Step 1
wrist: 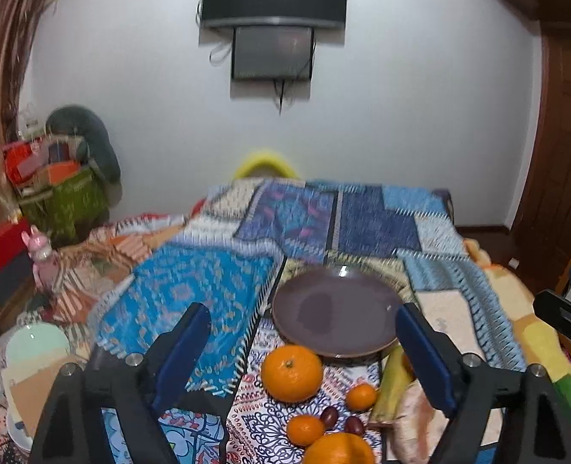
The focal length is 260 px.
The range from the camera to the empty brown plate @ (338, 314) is 36.4 centimeters.
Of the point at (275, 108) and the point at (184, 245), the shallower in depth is the point at (184, 245).
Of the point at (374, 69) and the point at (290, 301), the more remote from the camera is the point at (374, 69).
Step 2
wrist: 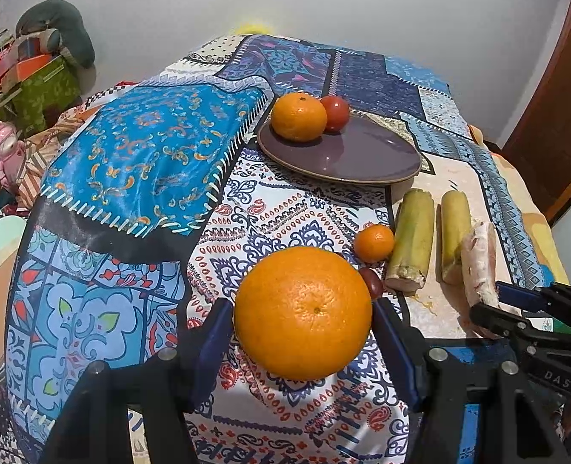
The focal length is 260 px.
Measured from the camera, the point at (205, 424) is 11.4 centimeters away.
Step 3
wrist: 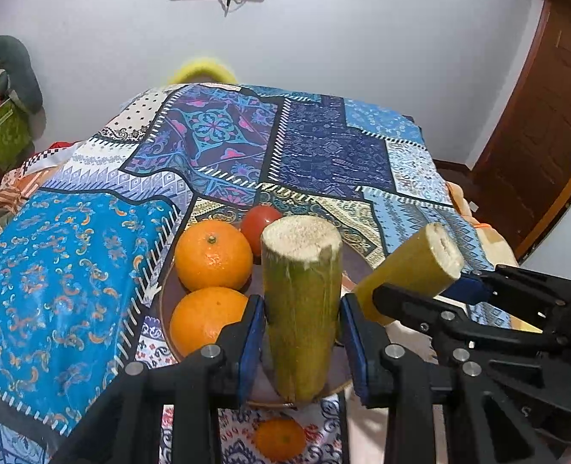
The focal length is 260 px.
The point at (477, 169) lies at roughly 173.3 centimeters from the camera.
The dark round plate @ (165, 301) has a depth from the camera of 19.6 centimeters.
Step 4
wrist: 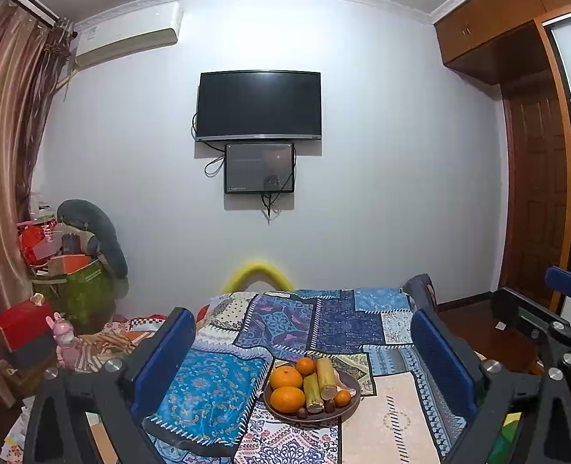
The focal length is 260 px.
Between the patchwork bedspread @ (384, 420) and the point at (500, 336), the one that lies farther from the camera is the point at (500, 336).
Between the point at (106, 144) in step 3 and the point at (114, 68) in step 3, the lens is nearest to the point at (106, 144) in step 3.
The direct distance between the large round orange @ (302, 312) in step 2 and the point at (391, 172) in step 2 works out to 22.6 centimeters.
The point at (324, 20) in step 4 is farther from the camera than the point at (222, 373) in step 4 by 89.1 centimeters.
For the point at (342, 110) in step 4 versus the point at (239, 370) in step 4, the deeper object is the point at (342, 110) in step 4.
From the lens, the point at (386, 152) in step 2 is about 30.2 centimeters away.
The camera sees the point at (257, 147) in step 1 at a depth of 135.9 centimeters.
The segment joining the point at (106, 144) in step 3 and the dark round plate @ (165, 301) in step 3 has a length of 27.6 centimeters.
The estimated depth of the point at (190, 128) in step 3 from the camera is 35.3 centimeters.
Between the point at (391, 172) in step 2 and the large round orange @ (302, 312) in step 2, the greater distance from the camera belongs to the point at (391, 172) in step 2.
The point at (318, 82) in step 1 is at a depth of 120.7 centimeters.
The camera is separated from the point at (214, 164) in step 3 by 34.2 centimeters.
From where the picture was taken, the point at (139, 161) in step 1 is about 130.9 centimeters away.
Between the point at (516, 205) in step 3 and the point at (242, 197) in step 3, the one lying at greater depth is the point at (516, 205) in step 3.
